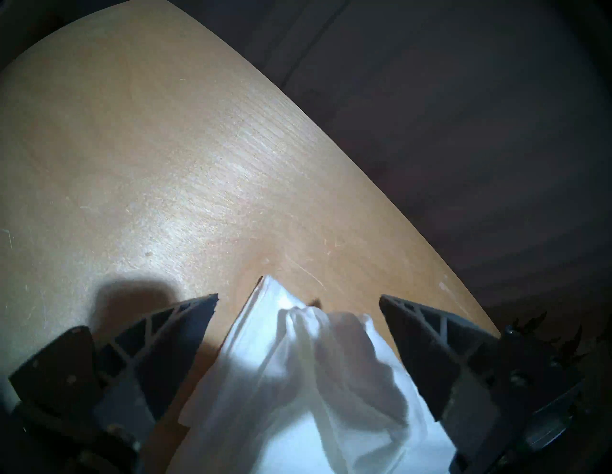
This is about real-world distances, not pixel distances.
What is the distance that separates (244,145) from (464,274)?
1221mm

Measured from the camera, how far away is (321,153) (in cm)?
23.6

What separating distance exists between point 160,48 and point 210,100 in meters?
0.069

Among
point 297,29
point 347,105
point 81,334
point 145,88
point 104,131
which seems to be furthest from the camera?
point 347,105

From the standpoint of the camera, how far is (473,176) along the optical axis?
70.2cm

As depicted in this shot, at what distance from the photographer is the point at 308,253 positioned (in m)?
0.182

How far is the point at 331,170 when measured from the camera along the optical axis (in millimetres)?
236

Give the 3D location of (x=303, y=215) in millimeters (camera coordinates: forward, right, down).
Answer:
(192, 1, -17)

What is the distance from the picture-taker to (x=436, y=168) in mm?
738

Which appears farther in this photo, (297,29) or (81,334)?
(297,29)

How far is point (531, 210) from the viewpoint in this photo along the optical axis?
0.676 m

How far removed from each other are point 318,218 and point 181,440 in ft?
0.573

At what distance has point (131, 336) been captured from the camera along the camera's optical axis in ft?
0.217

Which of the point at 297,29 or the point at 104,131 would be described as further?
the point at 297,29

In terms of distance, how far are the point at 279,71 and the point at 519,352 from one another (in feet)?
2.821

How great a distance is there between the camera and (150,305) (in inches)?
4.34

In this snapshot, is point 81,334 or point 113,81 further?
point 113,81

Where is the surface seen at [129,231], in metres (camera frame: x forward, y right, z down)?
(0.115, -0.092, -0.002)

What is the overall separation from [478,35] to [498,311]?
132.3 centimetres

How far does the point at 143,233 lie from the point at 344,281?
0.488ft

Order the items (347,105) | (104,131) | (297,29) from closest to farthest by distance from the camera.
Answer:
(104,131) < (297,29) < (347,105)

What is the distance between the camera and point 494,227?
0.797 meters

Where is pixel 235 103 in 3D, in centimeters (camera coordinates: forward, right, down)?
(18.9, -5.7, -11.3)
